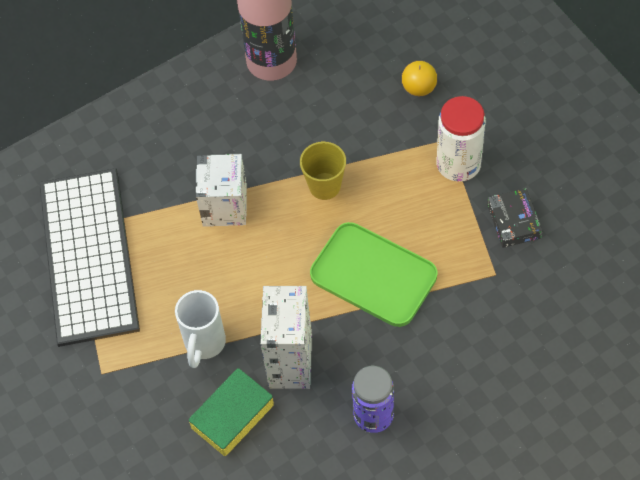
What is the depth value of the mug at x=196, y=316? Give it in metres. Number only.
2.26
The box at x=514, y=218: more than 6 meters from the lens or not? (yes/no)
No.
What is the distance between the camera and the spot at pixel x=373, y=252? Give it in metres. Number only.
2.33
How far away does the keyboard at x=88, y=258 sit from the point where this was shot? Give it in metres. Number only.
2.33
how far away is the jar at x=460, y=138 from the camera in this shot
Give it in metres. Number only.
2.27
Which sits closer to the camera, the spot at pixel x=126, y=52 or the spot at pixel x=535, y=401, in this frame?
spot at pixel x=535, y=401
